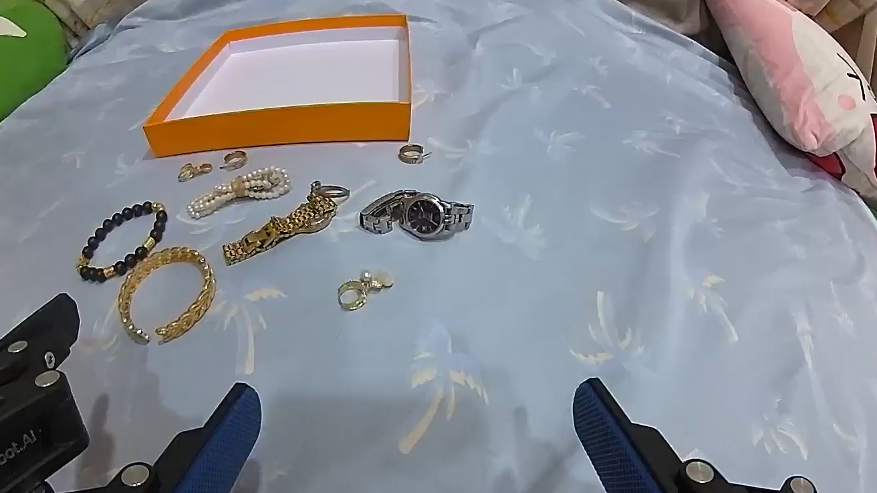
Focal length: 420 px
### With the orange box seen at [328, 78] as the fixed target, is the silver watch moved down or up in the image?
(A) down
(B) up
(B) up

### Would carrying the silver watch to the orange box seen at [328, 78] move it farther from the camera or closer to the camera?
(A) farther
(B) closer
(A) farther

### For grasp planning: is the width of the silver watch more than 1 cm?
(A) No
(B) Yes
(B) Yes

